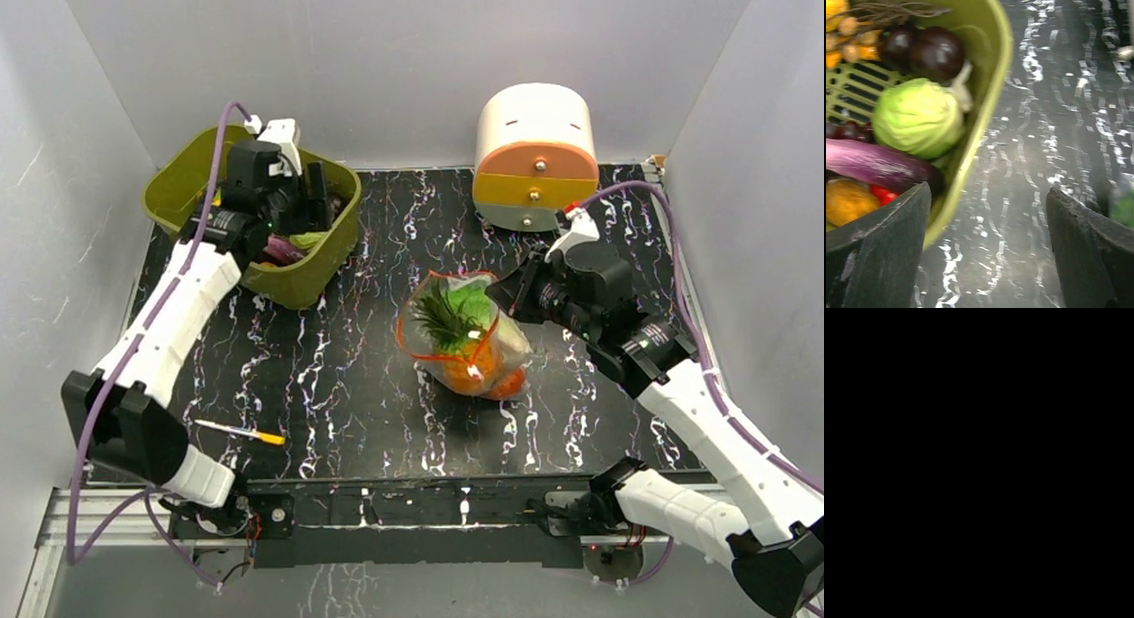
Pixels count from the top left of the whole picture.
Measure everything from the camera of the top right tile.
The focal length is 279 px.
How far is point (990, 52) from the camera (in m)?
0.290
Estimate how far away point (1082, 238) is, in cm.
8.8
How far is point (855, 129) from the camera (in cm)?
30.5
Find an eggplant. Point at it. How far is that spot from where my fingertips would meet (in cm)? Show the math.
Where the fingertips would meet: pixel (986, 191), depth ≈ 14.9 cm
Eggplant: pixel (846, 161), depth ≈ 25.7 cm
Ahead = object depth - fingertip depth = 25.7 - 14.9 = 10.8 cm
Right of the fingertips ≈ -13.3 cm
Down from the fingertips ≈ -1.4 cm
Straight-line distance = √(ahead² + right² + down²) = √(10.8² + (-13.3)² + (-1.4)²) = 17.2 cm
